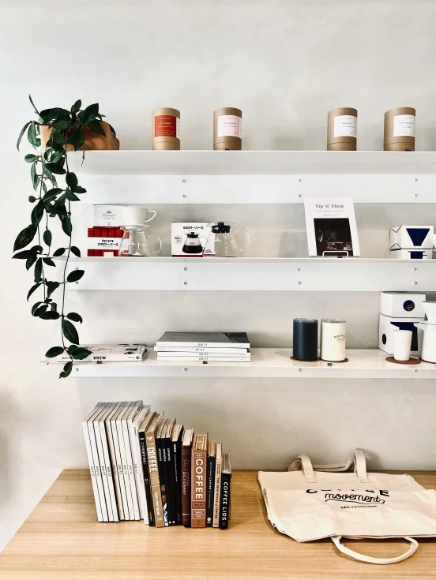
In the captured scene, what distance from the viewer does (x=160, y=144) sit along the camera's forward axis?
4.45ft

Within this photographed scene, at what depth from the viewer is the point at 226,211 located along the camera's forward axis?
1581 millimetres

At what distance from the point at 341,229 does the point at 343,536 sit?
2.95 feet

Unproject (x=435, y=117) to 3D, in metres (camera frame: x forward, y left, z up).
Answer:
(1.56, -0.75, 0.59)

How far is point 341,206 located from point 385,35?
62 cm

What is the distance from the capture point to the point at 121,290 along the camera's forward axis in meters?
1.61

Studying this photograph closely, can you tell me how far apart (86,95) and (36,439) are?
1241mm

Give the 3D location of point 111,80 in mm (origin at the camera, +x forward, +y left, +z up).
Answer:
(1570, 369, 730)

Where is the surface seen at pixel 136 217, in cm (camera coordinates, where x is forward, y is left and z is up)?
(139, 25, 22)

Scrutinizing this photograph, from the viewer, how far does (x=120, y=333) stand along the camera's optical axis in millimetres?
1620

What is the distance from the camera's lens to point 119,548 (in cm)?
121

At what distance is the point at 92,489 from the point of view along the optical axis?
1498 millimetres

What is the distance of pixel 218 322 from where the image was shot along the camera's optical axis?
161 centimetres

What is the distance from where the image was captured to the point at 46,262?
1.37 m

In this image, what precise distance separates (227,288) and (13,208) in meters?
0.80

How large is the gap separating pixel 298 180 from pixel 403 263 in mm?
460

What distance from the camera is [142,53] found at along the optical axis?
156 cm

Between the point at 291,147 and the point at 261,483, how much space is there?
1.15 meters
